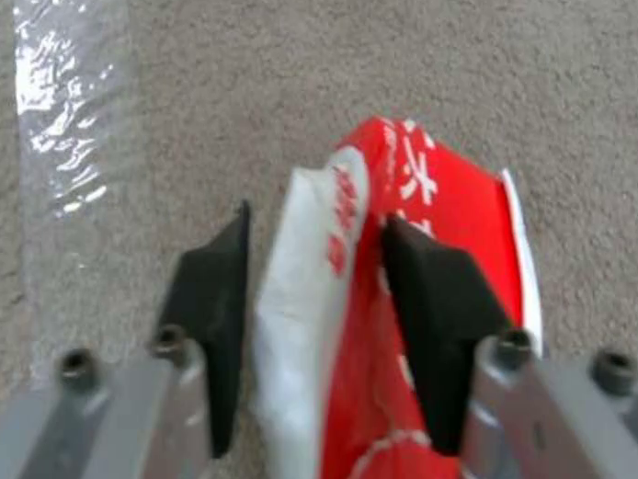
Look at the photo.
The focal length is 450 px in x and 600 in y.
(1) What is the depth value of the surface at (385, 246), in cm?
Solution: 13.2 cm
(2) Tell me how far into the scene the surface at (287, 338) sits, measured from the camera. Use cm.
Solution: 12.0 cm
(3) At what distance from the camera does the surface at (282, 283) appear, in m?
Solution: 0.124 m
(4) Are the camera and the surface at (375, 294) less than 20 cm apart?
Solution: yes
